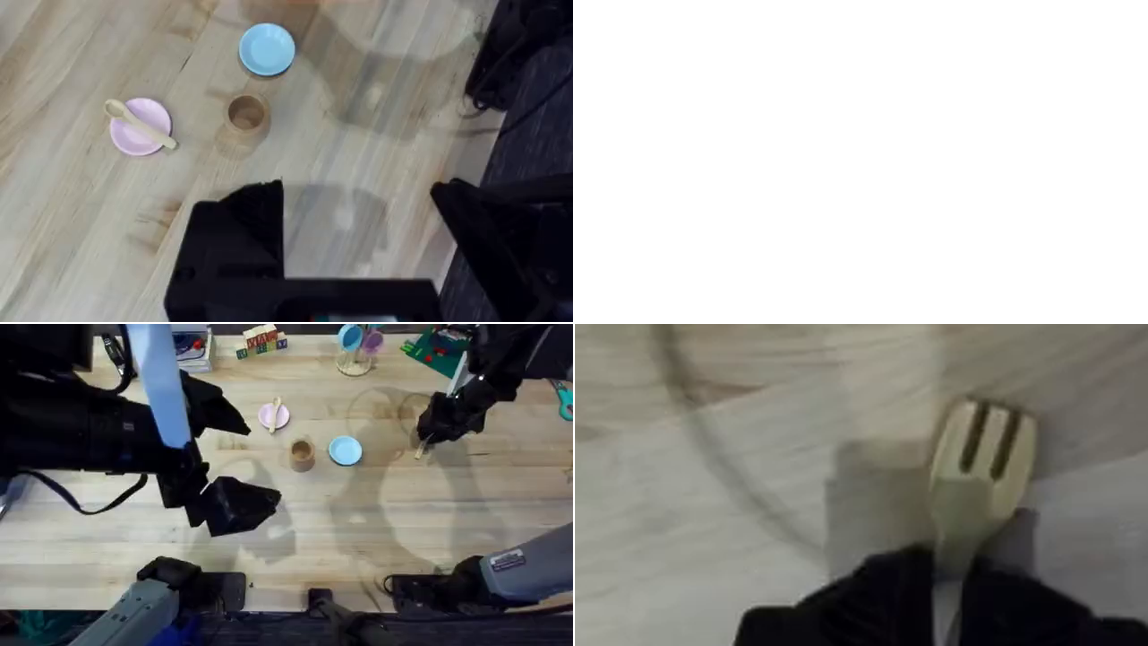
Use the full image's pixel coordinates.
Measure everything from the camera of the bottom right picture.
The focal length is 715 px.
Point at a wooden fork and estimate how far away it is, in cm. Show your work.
Location: (978, 464)
Edge pixels: (928, 481), (1021, 498)
Span in the image = sqrt((1021 - 928)^2 + (498 - 481)^2) = 95 px
Real span ≈ 2.7 cm
Distance from the camera = focal length * real span / span in the image = 715 * 2.7 / 95 = 20.3 cm
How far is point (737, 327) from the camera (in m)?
0.178
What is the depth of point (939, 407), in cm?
18.7
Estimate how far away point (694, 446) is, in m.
0.193
